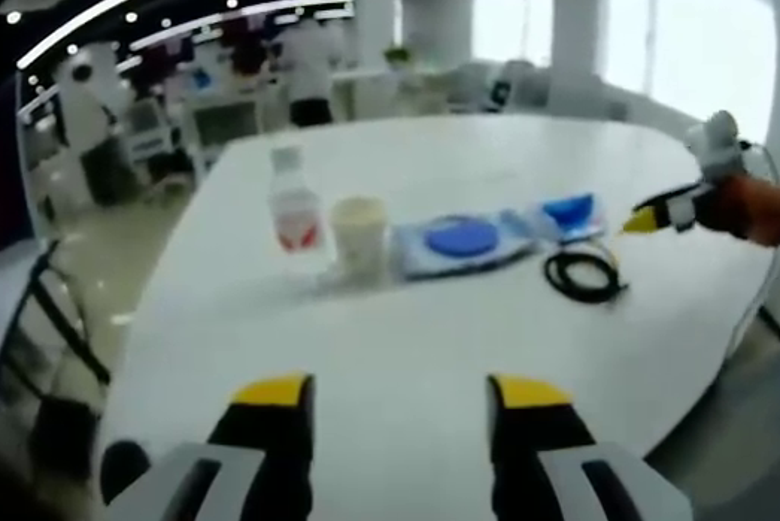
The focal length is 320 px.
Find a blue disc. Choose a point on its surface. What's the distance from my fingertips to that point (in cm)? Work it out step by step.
Where the fingertips would meet: pixel (390, 369), depth ≈ 12.4 cm
Blue disc: pixel (455, 238), depth ≈ 44.0 cm
Forward = object depth - fingertip depth = 44.0 - 12.4 = 31.6 cm
Right of the fingertips ≈ 8.5 cm
Down from the fingertips ≈ -6.3 cm
Straight-line distance = √(forward² + right² + down²) = √(31.6² + 8.5² + (-6.3)²) = 33.3 cm
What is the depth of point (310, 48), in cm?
216.7
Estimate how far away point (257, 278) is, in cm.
39.1
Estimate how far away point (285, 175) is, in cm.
30.3
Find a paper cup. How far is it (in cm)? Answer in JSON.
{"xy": [360, 220], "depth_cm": 35.7}
